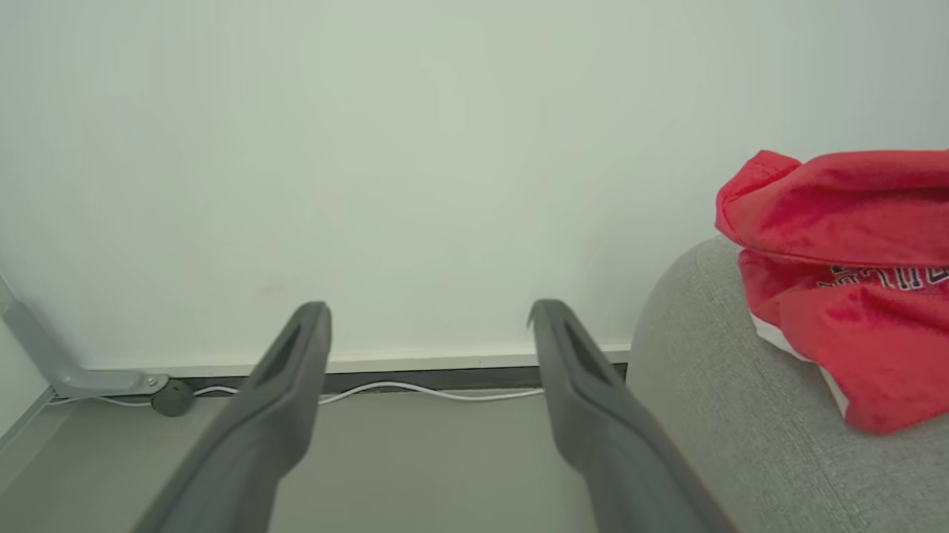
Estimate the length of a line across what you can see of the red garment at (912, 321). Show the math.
Real size ≈ 11.1 cm
Edges: (897, 151), (922, 420)
Size in the image = sqrt((922 - 897)^2 + (420 - 151)^2) = 270 px
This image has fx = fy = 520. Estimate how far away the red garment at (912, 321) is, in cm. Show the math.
Distance = focal length * real size / size in the image = 520 * 11.1 / 270 = 21.4 cm
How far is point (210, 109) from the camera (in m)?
0.533
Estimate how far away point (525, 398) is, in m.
0.658
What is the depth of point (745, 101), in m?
0.463
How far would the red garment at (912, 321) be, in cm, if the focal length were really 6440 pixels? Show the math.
Distance = focal length * real size / size in the image = 6440 * 11.1 / 270 = 264.8 cm
